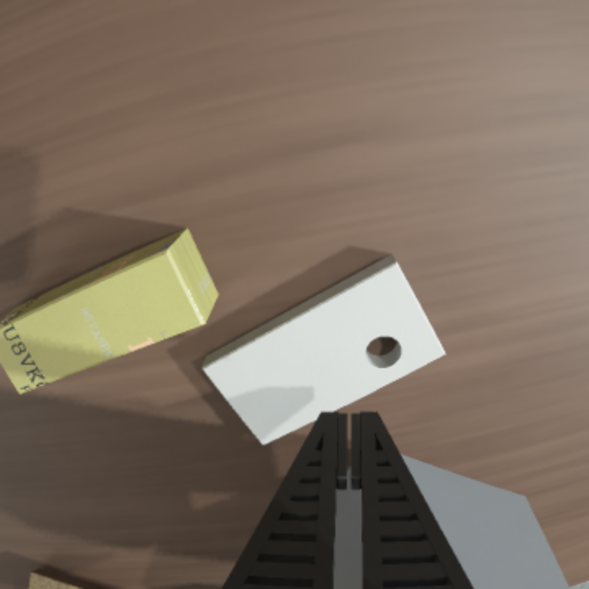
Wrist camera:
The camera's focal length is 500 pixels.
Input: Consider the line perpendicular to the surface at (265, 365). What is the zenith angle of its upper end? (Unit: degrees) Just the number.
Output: 0
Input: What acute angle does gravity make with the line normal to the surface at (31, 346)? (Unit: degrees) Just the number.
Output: 0
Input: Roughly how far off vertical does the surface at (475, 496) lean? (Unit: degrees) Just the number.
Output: 0
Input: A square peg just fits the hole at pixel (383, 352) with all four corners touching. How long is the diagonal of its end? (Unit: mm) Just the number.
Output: 11
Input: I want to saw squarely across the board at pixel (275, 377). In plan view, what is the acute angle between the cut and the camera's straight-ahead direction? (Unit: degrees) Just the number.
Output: 31
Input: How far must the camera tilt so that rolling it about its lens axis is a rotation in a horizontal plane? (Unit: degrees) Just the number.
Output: 21
